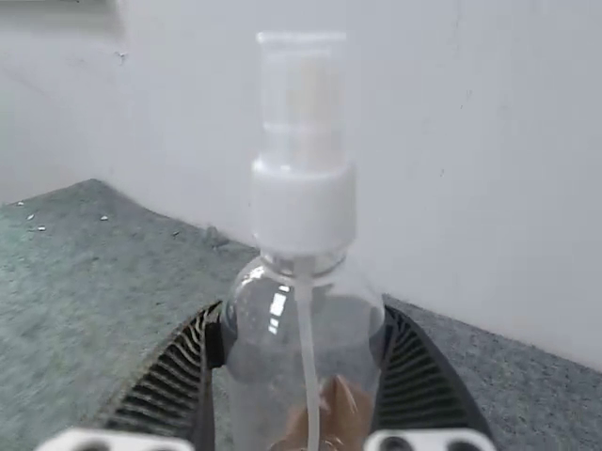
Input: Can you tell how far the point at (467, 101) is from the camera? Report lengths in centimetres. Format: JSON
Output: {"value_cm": 29.9}
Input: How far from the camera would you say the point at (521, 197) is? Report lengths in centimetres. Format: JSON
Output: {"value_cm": 30.4}
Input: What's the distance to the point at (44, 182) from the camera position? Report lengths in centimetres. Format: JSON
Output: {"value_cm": 66.2}
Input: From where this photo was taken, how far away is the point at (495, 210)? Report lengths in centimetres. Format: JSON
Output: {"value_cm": 31.7}
